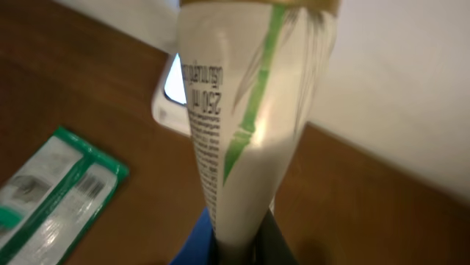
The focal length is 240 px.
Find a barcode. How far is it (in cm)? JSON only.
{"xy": [90, 185], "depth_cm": 36.6}
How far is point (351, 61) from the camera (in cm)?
33.5
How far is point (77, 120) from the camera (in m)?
0.41
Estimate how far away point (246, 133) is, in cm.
6.1
